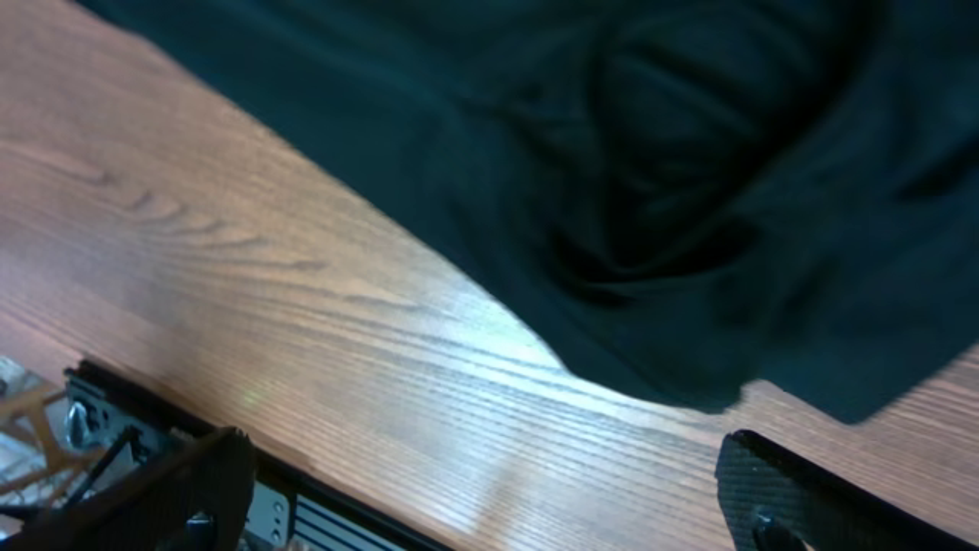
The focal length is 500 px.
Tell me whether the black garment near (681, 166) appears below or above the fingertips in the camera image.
Above
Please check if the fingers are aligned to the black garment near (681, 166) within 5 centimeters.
No
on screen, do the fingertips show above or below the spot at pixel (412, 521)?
Above
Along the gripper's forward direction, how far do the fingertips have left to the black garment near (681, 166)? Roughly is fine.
~15 centimeters
